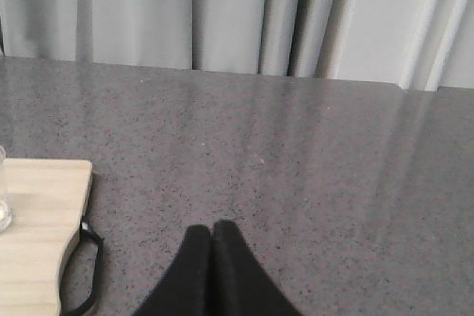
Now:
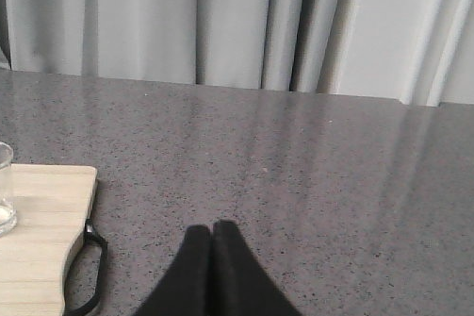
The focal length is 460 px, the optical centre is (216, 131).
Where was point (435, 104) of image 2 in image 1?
[434, 88]
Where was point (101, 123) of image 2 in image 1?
[96, 112]
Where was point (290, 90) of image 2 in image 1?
[288, 74]
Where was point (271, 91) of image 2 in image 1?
[269, 76]
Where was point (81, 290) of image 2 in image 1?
[77, 288]
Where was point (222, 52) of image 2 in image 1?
[219, 37]
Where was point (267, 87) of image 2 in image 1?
[264, 71]
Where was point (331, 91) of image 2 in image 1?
[329, 76]
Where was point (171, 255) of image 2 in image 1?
[168, 251]
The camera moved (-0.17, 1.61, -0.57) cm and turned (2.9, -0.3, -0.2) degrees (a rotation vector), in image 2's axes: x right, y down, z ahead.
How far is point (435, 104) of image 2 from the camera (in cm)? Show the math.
Match in image 1: (434, 88)
Lens distortion: small
Corrected for the turn = (434, 88) rotated by (-2.9, 0.3, 0.2) degrees = (436, 112)
Shift in y = 112 - 104 = 8 px, too small to triangulate
Estimated depth ~ 78.9 cm
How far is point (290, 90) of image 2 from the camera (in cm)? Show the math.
Match in image 1: (288, 74)
Lens distortion: small
Corrected for the turn = (288, 74) rotated by (-2.9, 0.3, 0.2) degrees = (290, 98)
Shift in y = 98 - 90 = 8 px, too small to triangulate
Estimated depth ~ 80.1 cm
